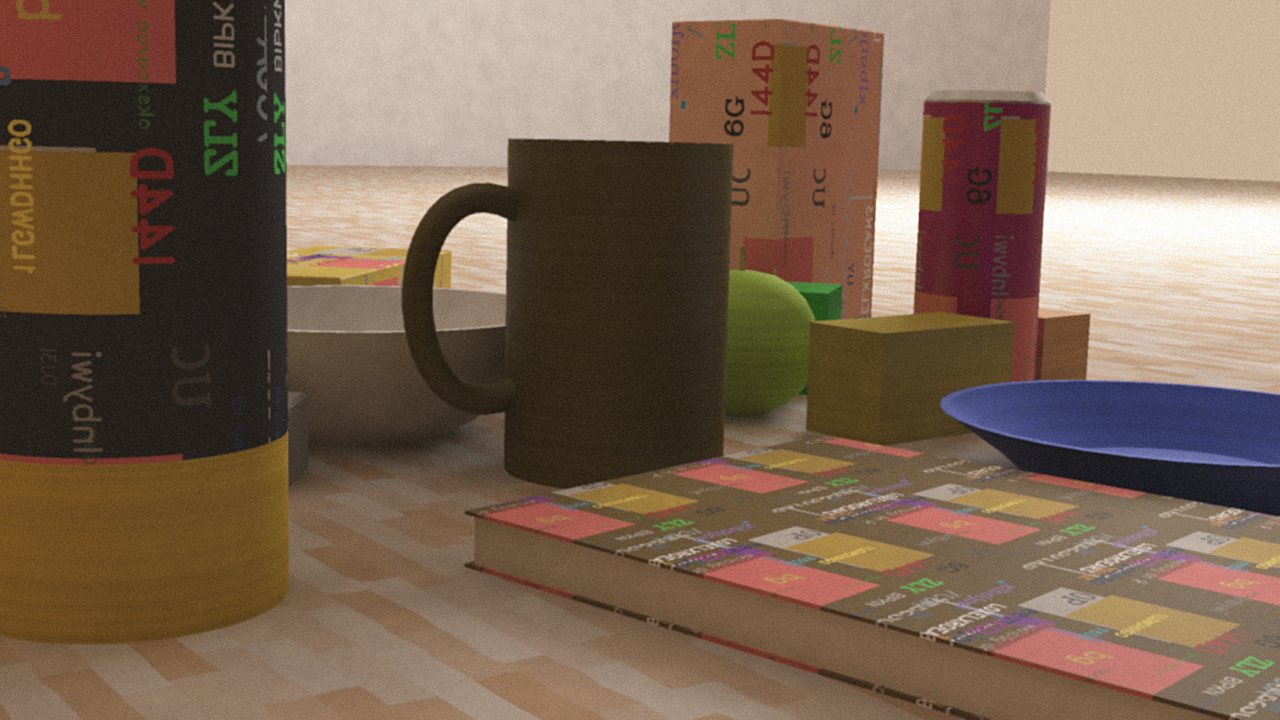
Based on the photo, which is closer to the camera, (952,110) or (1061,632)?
(1061,632)

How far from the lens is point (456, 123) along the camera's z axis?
4.557 metres

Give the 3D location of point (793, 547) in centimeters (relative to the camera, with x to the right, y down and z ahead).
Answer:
(3.7, 4.5, 38.1)

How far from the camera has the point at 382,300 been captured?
664 mm

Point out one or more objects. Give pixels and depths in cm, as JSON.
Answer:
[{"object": "block", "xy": [900, 373], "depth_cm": 58.8}, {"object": "mug", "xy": [595, 306], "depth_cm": 49.3}]

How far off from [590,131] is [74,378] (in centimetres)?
455.1

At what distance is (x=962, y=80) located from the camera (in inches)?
226.45

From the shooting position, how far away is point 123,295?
1.099ft

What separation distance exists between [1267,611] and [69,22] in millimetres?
281

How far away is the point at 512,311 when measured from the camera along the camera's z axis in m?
0.515

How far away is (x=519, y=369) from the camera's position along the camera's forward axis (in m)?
0.512

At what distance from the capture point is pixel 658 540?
0.385 metres

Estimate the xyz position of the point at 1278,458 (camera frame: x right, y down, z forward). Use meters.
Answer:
(0.224, 0.034, 0.552)

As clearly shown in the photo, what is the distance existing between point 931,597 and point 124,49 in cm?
20.7

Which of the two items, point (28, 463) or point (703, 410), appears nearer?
point (28, 463)

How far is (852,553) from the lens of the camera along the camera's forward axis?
377mm

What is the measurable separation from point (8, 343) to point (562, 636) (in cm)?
13.6
